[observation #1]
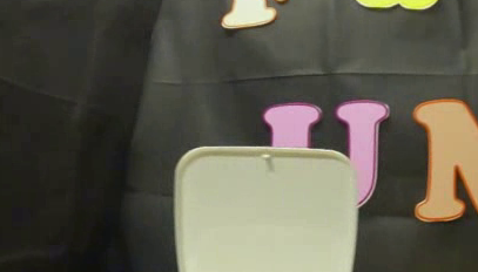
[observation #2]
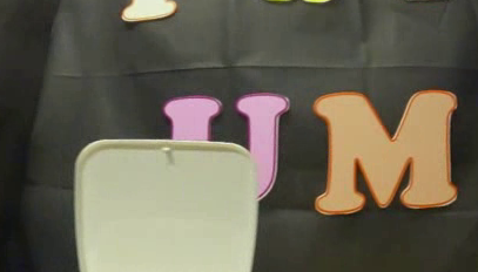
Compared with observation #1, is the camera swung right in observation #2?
yes
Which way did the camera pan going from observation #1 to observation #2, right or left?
right
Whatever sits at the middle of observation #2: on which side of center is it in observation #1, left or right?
right
